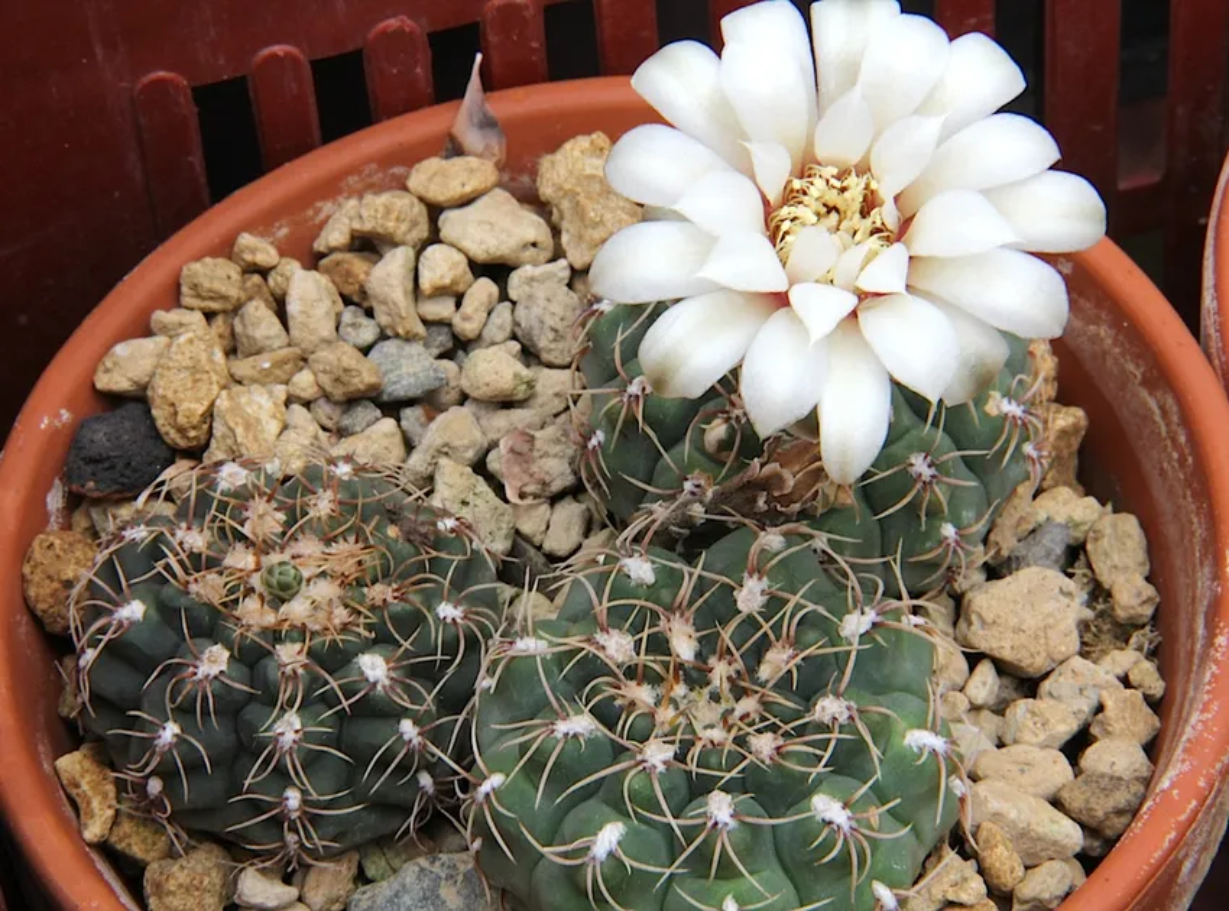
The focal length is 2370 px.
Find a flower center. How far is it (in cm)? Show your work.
Location: (830, 210)
Opposite edges: (768, 217), (882, 208)
Apparent span = √((882 − 768)² + (217 − 208)²) = 114 px
Actual span ≈ 1.2 cm
Depth = focal length × actual span / apparent span = 2370 × 1.2 / 114 = 24.9 cm
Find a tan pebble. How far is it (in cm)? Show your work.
Location: (583, 197)
Opposite edges: (573, 138), (592, 262)
Apparent span = √((592 − 573)² + (262 − 138)²) = 125 px
Actual span ≈ 1.7 cm
Depth = focal length × actual span / apparent span = 2370 × 1.7 / 125 = 32.2 cm
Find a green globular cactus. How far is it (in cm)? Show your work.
Location: (865, 518)
Opposite edges: (583, 427), (1038, 479)
Apparent span = √((1038 − 583)² + (479 − 427)²) = 458 px
Actual span ≈ 5.1 cm
Depth = focal length × actual span / apparent span = 2370 × 5.1 / 458 = 26.4 cm
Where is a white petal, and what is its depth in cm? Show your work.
Location: (853, 405)
Opposite edges: (850, 483), (855, 323)
Apparent span = √((855 − 850)² + (483 − 323)²) = 160 px
Actual span ≈ 1.6 cm
Depth = focal length × actual span / apparent span = 2370 × 1.6 / 160 = 23.7 cm
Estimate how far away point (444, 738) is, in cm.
26.2
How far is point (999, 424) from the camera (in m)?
0.264
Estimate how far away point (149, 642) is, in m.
0.258
